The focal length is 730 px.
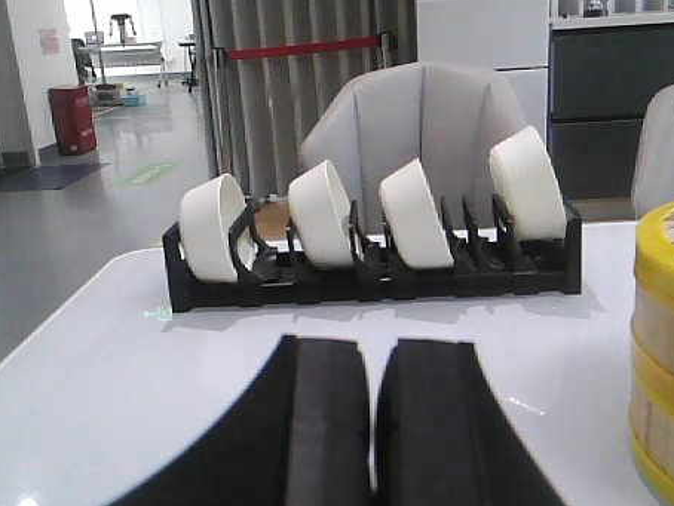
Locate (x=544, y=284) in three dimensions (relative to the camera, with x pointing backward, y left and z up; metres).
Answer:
(-0.702, -0.202, -0.030)

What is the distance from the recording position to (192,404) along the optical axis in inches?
21.95

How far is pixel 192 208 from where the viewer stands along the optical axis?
0.724 metres

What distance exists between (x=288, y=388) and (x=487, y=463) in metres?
0.028

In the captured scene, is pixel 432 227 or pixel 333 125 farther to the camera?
pixel 333 125

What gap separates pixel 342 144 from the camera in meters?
1.559

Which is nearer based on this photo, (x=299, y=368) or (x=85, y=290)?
(x=299, y=368)

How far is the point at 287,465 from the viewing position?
85mm

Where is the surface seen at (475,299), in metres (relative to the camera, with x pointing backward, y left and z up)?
(-0.706, -0.136, -0.045)

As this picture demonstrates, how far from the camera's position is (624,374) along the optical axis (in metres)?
0.548

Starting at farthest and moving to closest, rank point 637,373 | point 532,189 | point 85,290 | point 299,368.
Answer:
point 85,290 > point 532,189 > point 637,373 > point 299,368

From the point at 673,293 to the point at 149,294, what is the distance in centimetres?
55.9

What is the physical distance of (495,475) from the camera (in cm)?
8.4

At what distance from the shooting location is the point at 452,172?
1548 millimetres

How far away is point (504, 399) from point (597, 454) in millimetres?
86

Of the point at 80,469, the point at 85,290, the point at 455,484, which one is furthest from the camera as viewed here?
the point at 85,290

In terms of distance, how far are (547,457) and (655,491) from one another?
0.067 m

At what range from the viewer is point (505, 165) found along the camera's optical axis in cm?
70.4

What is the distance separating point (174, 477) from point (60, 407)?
1.760 feet

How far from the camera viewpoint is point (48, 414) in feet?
1.851

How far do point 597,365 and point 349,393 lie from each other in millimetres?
510

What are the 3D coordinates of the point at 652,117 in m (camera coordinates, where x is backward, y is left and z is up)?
(-1.059, -0.469, 0.201)

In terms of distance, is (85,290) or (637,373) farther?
(85,290)
